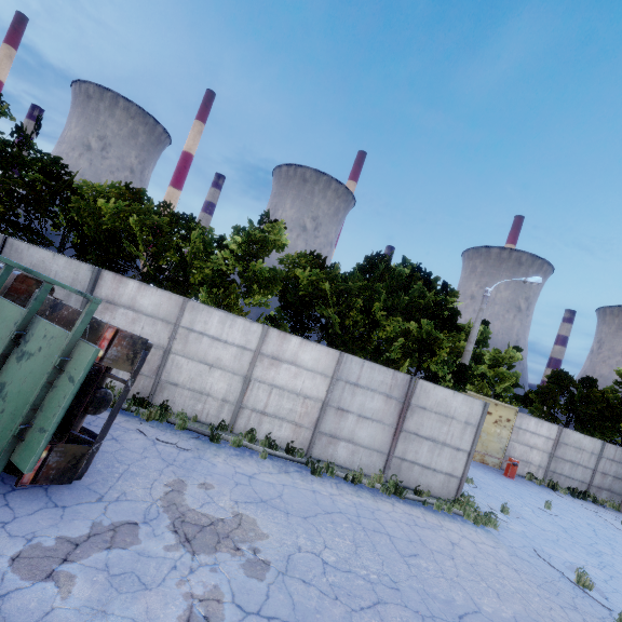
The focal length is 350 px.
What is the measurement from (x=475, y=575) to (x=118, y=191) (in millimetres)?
16683

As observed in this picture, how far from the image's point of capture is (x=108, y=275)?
37.2 feet

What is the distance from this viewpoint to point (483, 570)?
793cm

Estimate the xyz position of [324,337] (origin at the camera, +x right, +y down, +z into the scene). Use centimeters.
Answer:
(65, 131, 1647)

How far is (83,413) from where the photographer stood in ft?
20.6

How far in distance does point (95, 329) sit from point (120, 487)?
9.99ft

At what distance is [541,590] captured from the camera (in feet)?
26.0

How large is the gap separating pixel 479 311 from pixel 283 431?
11.2 meters

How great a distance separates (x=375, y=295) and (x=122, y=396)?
1213cm

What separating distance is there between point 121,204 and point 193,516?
11.7m

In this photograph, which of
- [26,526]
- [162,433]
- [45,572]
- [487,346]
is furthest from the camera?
[487,346]

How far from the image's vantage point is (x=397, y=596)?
6008 mm

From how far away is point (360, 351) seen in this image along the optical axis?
55.6 feet

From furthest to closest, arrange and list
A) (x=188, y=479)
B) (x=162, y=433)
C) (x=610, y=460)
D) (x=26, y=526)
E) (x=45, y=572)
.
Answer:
(x=610, y=460) > (x=162, y=433) > (x=188, y=479) > (x=26, y=526) > (x=45, y=572)

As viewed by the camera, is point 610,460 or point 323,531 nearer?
point 323,531

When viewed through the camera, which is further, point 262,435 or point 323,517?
point 262,435

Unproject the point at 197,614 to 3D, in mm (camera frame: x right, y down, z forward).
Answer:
(-1473, 3945, 4360)

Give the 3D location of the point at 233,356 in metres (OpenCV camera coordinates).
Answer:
(-2.56, 1.56, 11.47)

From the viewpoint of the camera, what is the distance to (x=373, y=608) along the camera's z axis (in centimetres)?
551

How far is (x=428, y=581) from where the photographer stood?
22.2 ft

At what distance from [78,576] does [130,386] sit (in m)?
2.75

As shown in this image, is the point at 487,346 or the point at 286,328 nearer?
the point at 286,328

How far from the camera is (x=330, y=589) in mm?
5641
